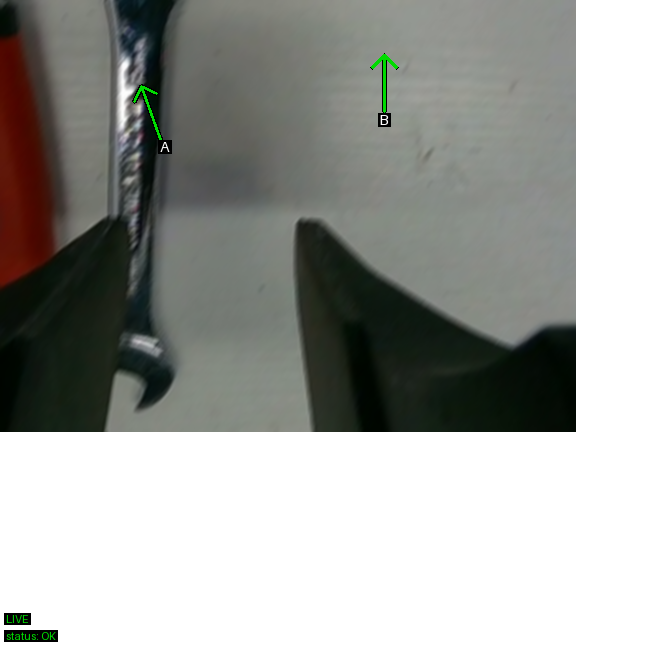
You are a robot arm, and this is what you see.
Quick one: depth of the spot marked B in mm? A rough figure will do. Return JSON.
{"value_mm": 159}

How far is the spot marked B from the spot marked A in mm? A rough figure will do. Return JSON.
{"value_mm": 60}

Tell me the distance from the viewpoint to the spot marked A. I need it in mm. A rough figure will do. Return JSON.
{"value_mm": 155}

